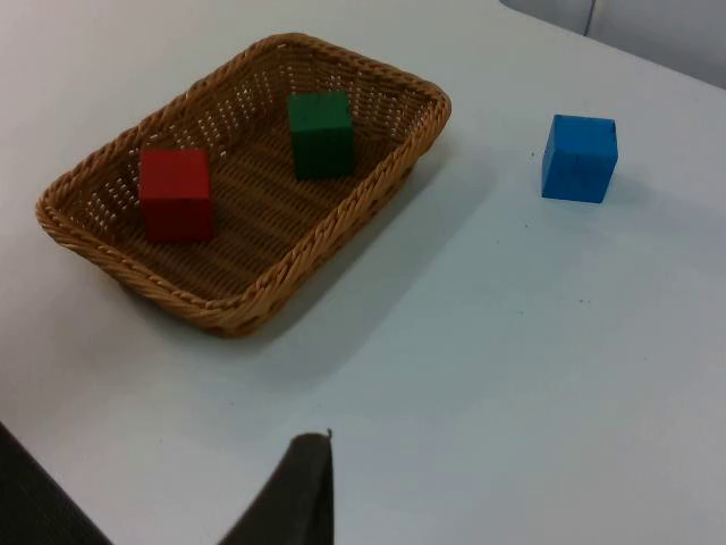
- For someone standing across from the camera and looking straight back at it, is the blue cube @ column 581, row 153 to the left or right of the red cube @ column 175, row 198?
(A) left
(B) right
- A
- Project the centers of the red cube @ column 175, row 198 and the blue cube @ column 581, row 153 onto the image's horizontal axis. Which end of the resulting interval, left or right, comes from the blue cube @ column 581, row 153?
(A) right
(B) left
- A
